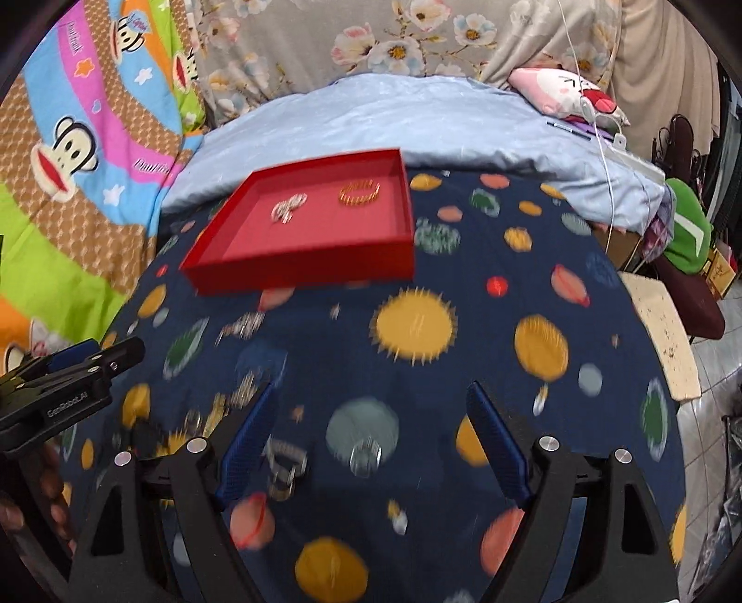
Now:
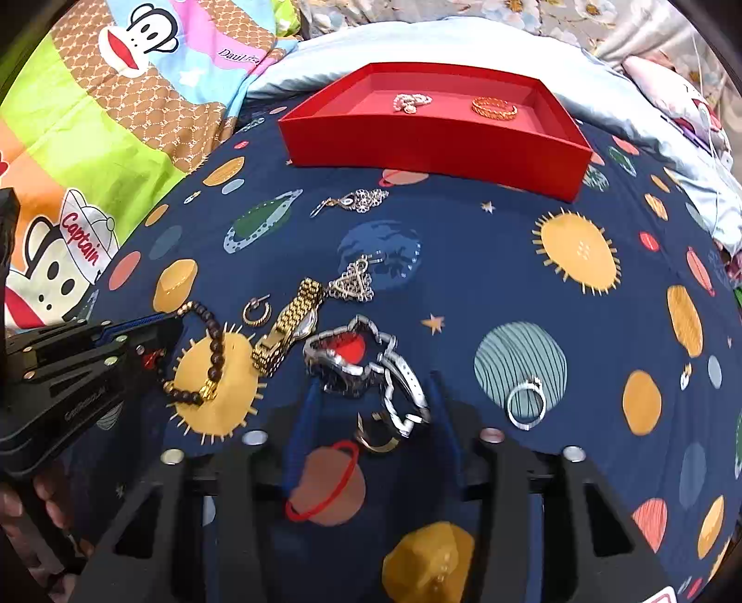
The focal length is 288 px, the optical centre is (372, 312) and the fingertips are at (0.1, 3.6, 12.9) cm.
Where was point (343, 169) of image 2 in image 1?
[234, 296]
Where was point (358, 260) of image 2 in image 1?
[247, 375]
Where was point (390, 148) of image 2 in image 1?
[263, 276]
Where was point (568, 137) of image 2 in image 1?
[405, 223]
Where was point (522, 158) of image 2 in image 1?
[359, 261]
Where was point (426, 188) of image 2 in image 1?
[292, 303]
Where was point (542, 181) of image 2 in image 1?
[381, 271]
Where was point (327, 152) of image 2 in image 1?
[220, 285]
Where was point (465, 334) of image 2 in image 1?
[319, 416]
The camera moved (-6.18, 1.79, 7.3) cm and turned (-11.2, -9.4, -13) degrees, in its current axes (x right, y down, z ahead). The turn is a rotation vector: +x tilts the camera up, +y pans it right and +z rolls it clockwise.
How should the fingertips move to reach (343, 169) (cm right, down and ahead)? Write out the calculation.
In image 1: (234, 296)
Lens distortion: too large to triangulate
Depth ≈ 21.6 cm
Right of the camera ≈ -2.4 cm
Down from the camera ≈ -11.8 cm
Offset = (right, down, depth) - fingertips = (-2.4, -11.8, 21.6) - (0.1, 3.6, 12.9) = (-2.5, -15.4, 8.7) cm
Would the fingertips close on that exact spot? no
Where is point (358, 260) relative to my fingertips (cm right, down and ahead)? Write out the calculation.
In image 1: (247, 375)
Lens distortion: too large to triangulate
Depth ≈ 16.5 cm
Right of the camera = (x - centre x) × depth / focal length = (358 - 372) × 16.5 / 288 = -0.8 cm
Down from the camera = (y - centre y) × depth / focal length = (260 - 312) × 16.5 / 288 = -3.0 cm
Offset = (right, down, depth) - fingertips = (-0.8, -3.0, 16.5) - (0.1, 3.6, 12.9) = (-0.9, -6.6, 3.6) cm
Would the fingertips close on that exact spot? no
